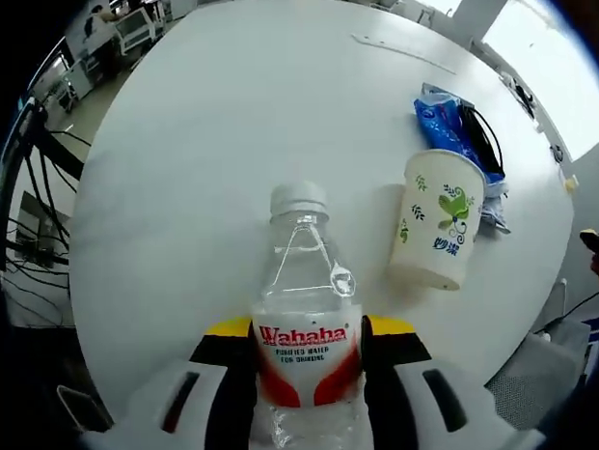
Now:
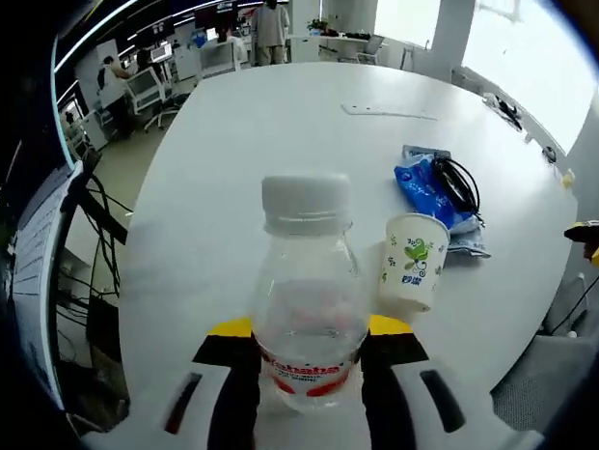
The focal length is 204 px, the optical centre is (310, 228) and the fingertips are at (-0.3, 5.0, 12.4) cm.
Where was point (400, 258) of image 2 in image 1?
[432, 210]
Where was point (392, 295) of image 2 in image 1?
[413, 265]
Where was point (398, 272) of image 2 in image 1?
[428, 231]
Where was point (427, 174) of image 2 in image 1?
[452, 118]
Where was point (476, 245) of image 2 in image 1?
[498, 216]
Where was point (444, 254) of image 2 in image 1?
[479, 217]
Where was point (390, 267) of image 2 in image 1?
[415, 220]
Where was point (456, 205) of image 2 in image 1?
[483, 162]
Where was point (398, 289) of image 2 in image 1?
[424, 256]
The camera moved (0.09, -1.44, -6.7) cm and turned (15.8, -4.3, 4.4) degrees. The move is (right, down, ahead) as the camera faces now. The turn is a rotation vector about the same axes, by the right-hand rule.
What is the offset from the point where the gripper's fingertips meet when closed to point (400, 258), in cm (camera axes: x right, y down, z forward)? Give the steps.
Same point in image 1: (432, 210)
Lens distortion: too large to triangulate
Estimated depth ≈ 16.6 cm
Right of the camera ≈ 7.9 cm
Down from the camera ≈ 2.7 cm
Offset = (right, down, depth) - fingertips = (7.9, 2.7, 16.6) - (-0.3, 5.0, 12.4) = (8.2, -2.3, 4.2) cm
Between the fingers? no
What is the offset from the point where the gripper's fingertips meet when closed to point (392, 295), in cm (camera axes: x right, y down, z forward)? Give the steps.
Same point in image 1: (413, 265)
Lens distortion: small
With the camera's turn undone = (413, 265) rotated by (-15.8, 4.3, -4.4) degrees = (449, 321)
Parallax in x = 449 - 392 = 57 px
Pixels from centre = 449 - 310 = 139 px
Depth = (focal length × move right - pixels from centre × move ahead) / parallax = (204 × 0.09 - 139 × (-6.7)) / 57 = (18.36 - (-931.3)) / 57 = 949.66 / 57 = 16.7 cm
Right of the camera ≈ 7.3 cm
Down from the camera ≈ 6.1 cm
Offset = (right, down, depth) - fingertips = (7.3, 6.1, 16.7) - (-0.3, 5.0, 12.4) = (7.6, 1.1, 4.3) cm
Between the fingers? no
